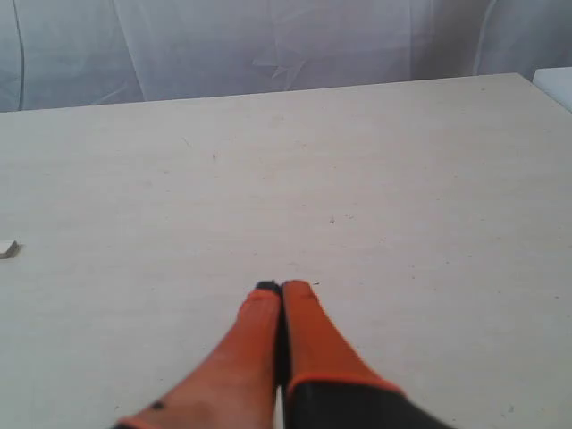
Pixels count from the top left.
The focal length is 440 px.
quick check: point (x=228, y=15) or point (x=45, y=299) closer to cam?

Point (x=45, y=299)

Judging by depth only, is point (x=529, y=267) nearer to the viewer than point (x=243, y=178)? Write 1 for yes and 0 for no.

1

Who is nearer to the camera, point (x=190, y=130) or point (x=104, y=302)?

Point (x=104, y=302)

How far are point (x=104, y=302) and point (x=45, y=299) from each other?

Roughly 5.0 cm

How much distance separates the camera from point (x=18, y=117)?

Roughly 65.3 cm

Quick check: how far is point (x=190, y=130) from point (x=228, y=15)?

Roughly 23.1 cm

